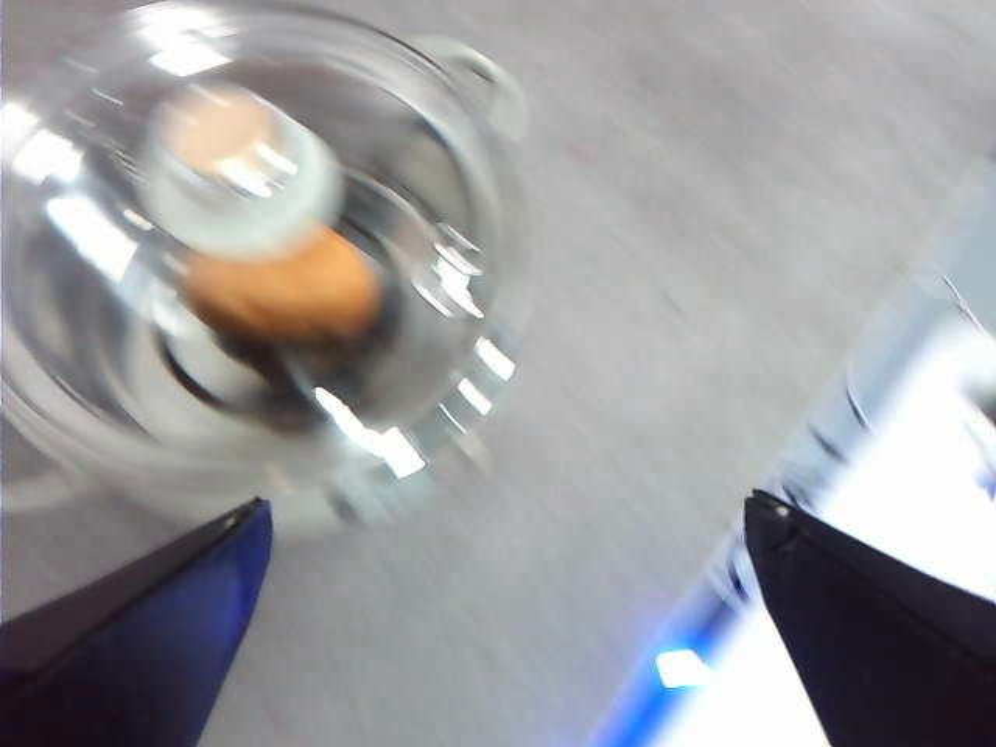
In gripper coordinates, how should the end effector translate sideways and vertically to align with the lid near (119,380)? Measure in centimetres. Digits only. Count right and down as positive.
(-17.5, 4.2)
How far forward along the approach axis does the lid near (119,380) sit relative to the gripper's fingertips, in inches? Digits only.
7.2
